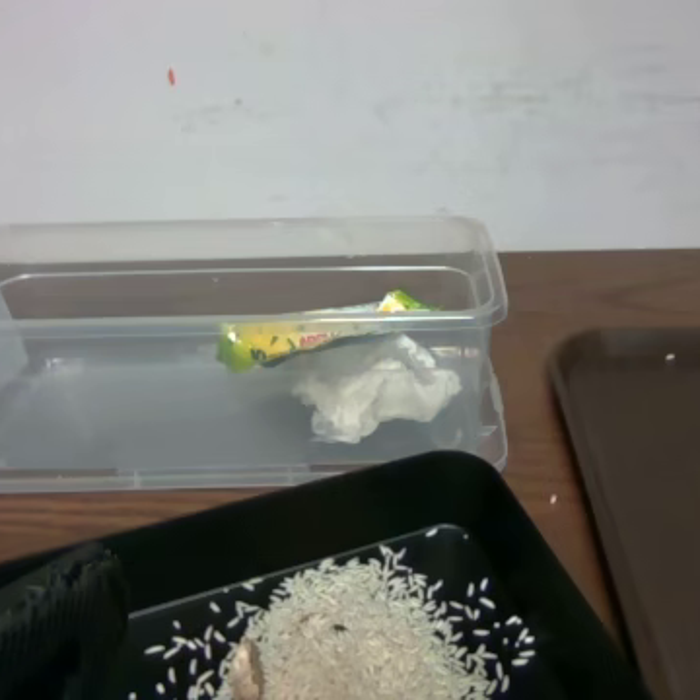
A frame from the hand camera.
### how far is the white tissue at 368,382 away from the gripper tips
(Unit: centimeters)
roughly 24.4 centimeters

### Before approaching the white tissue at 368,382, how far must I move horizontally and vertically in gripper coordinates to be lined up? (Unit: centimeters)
2.7 centimeters to the left; 9.1 centimeters down

